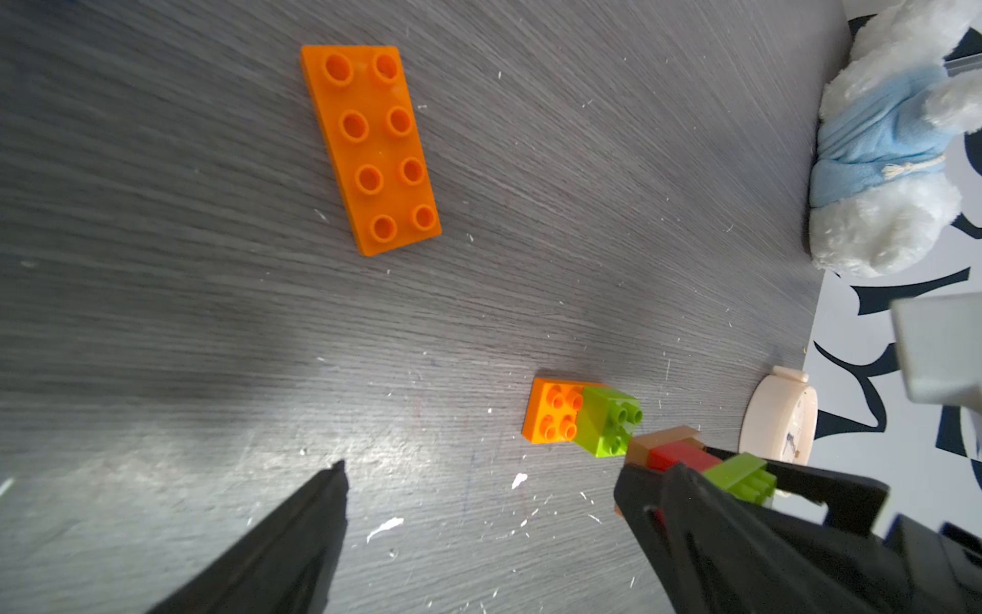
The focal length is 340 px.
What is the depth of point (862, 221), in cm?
36.7
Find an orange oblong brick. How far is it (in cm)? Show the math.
Location: (356, 78)
Edges: (329, 153), (416, 127)
Size in pixels = sqrt((416 - 329)^2 + (153 - 127)^2) = 91 px
Actual size ≈ 3.1 cm
Distance from the camera = focal length * actual size / size in pixels = 340 * 3.1 / 91 = 11.6 cm
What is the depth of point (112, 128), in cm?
9.1
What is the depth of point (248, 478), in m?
0.119
